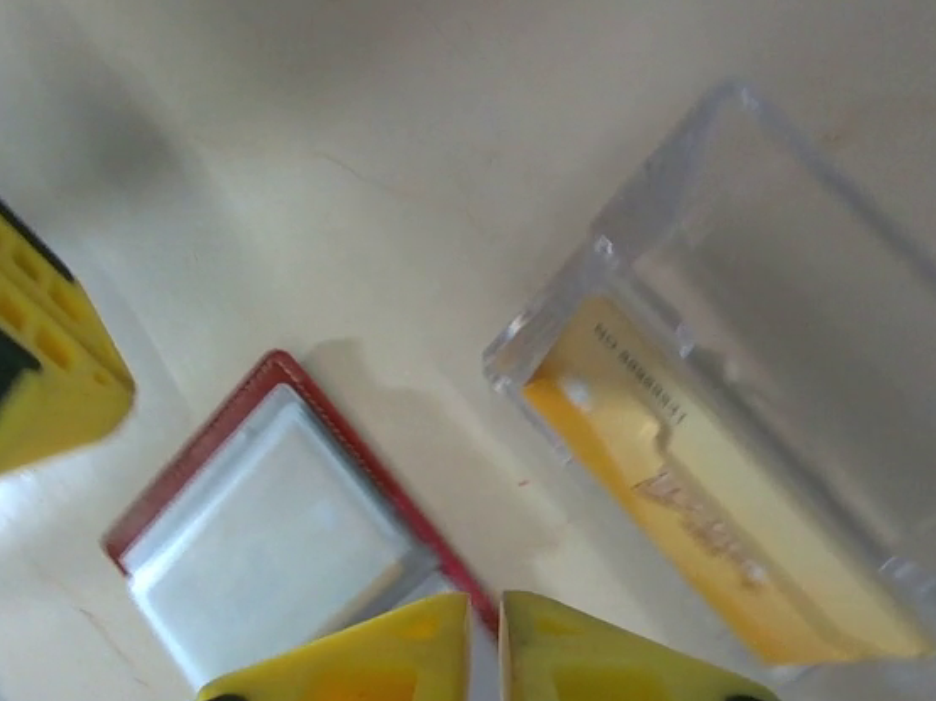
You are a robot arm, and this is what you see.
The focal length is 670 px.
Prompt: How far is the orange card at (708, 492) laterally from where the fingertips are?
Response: right 4.4 centimeters

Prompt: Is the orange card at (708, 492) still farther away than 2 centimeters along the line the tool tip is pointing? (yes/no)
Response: yes

